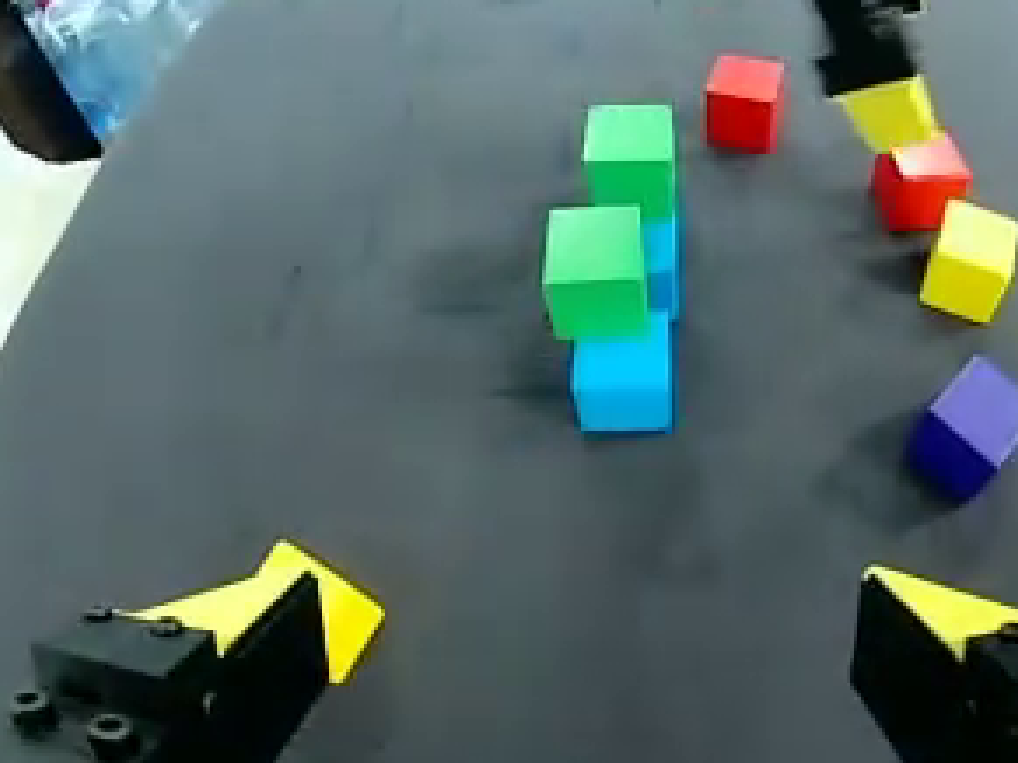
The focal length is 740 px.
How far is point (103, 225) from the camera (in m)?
0.354
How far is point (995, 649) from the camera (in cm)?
6.7
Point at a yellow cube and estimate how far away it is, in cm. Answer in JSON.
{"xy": [977, 250], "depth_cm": 24.1}
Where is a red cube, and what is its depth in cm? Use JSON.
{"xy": [743, 85], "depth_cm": 30.7}
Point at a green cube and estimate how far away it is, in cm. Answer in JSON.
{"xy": [596, 243], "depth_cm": 22.4}
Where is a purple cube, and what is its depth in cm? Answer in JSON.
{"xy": [984, 414], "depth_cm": 20.4}
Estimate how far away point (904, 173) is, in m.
0.267
